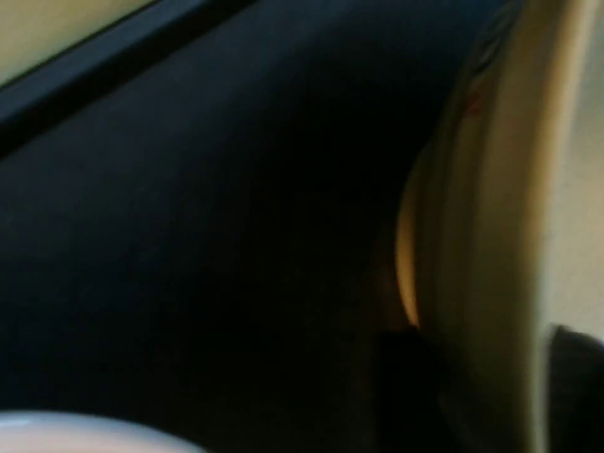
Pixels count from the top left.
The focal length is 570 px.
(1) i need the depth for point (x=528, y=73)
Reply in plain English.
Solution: From the viewpoint of this photo, point (x=528, y=73) is 9cm away.
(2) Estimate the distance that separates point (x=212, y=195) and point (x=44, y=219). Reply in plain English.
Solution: The direct distance between point (x=212, y=195) and point (x=44, y=219) works out to 4cm.
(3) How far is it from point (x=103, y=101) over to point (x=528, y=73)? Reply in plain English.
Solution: The real-world distance between point (x=103, y=101) and point (x=528, y=73) is approximately 8cm.
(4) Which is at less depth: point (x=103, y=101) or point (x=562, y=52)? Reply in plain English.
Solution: Between point (x=562, y=52) and point (x=103, y=101), the nearer to the camera turns out to be point (x=562, y=52).
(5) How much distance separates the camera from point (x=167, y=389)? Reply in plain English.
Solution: The camera sees point (x=167, y=389) at a depth of 13cm.
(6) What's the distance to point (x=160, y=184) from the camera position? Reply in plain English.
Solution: Point (x=160, y=184) is at a depth of 13cm.
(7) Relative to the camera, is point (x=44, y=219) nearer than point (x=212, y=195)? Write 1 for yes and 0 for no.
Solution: 1
